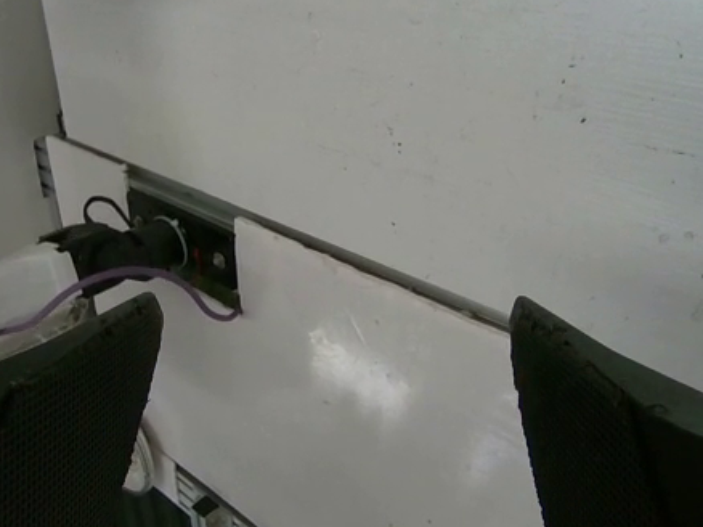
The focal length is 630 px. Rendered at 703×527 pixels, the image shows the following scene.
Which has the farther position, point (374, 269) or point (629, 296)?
point (374, 269)

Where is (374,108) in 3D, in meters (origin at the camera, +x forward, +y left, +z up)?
(0.505, -0.019, 0.126)

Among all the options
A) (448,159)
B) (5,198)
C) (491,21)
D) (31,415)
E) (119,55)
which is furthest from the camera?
(5,198)

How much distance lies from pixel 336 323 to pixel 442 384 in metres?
0.125

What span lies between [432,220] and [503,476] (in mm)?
239

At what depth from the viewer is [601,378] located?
0.095 metres

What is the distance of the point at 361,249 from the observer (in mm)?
572

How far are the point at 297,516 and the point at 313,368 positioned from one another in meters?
0.263

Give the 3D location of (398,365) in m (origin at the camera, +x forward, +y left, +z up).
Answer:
(0.593, -0.045, -0.095)

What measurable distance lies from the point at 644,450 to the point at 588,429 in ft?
0.063

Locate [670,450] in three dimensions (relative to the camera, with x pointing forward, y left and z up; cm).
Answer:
(7.2, -3.7, -2.1)

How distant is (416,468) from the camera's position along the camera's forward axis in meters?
0.634

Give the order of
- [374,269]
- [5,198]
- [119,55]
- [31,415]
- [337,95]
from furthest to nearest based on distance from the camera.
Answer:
[5,198] > [119,55] > [374,269] > [337,95] > [31,415]

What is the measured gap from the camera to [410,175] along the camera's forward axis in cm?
50.8

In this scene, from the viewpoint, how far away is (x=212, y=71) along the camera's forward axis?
615mm

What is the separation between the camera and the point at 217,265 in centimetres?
72.5

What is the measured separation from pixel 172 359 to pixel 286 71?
0.495m

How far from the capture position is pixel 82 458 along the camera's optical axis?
0.110 m

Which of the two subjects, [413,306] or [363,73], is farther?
[413,306]

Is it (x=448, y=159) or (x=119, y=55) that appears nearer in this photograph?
(x=448, y=159)

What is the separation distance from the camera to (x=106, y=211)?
2.782ft

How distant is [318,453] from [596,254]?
43.7 centimetres

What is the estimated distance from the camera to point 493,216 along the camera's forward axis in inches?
18.55
